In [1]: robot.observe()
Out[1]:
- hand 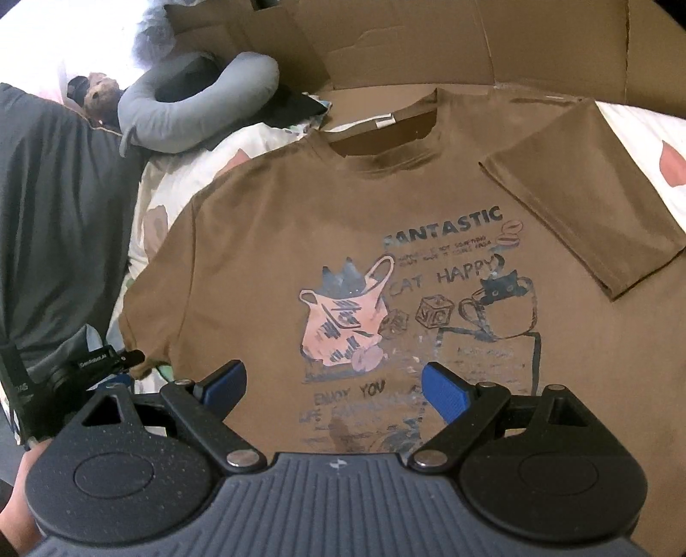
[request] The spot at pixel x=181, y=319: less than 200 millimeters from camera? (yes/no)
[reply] No
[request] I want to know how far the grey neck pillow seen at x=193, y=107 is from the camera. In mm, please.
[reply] About 374 millimeters
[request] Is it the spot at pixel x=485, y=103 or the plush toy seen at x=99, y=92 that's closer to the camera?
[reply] The spot at pixel x=485, y=103
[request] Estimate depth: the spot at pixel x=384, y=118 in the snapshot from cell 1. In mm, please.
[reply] About 361 millimeters
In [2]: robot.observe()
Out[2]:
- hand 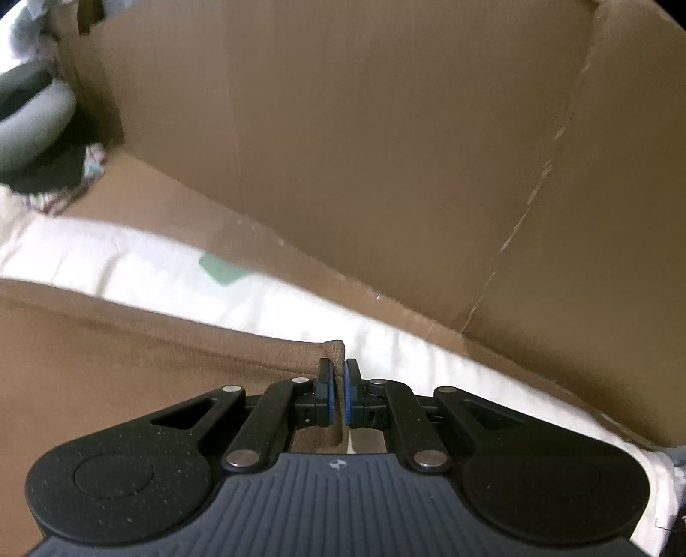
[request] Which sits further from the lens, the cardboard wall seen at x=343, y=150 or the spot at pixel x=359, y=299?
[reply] The spot at pixel x=359, y=299
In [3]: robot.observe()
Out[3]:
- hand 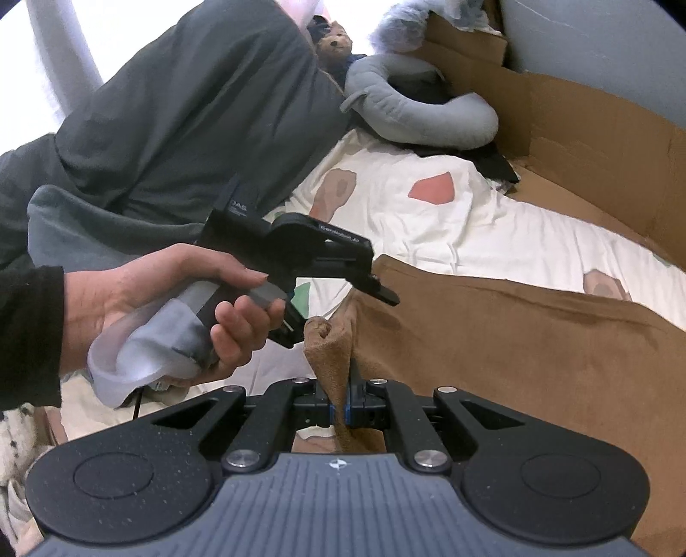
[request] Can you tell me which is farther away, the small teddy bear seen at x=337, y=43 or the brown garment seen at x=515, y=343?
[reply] The small teddy bear
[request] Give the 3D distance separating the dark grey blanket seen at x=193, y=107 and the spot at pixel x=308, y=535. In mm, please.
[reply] About 538 millimeters
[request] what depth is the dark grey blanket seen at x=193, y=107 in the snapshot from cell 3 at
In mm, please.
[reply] About 402 millimeters
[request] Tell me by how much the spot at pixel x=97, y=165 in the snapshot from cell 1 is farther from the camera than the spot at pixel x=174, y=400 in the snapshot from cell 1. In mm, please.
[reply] About 317 millimeters
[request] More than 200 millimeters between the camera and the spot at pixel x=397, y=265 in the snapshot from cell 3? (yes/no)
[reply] Yes
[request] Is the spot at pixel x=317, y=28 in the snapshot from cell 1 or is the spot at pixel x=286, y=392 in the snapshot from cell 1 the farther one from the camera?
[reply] The spot at pixel x=317, y=28 in the snapshot from cell 1
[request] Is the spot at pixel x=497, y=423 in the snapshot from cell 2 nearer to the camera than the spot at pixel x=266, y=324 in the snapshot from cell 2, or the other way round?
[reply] The spot at pixel x=497, y=423 in the snapshot from cell 2
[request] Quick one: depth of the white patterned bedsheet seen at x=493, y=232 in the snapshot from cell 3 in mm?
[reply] About 392 millimeters
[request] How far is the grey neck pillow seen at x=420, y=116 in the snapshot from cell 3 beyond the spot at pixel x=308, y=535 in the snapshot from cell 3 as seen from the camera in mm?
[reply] About 411 millimeters
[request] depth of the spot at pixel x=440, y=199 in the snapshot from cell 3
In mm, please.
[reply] About 418 millimeters
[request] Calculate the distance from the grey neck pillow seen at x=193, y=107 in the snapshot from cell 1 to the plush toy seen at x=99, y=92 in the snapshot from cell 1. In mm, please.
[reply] About 258 millimeters
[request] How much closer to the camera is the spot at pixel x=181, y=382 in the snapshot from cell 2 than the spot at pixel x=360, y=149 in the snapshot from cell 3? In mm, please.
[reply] 393 millimeters
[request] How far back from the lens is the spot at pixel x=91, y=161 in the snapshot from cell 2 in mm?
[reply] About 324 millimeters
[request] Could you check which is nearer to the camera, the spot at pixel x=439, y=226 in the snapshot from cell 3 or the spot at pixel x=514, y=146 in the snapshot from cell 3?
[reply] The spot at pixel x=439, y=226 in the snapshot from cell 3
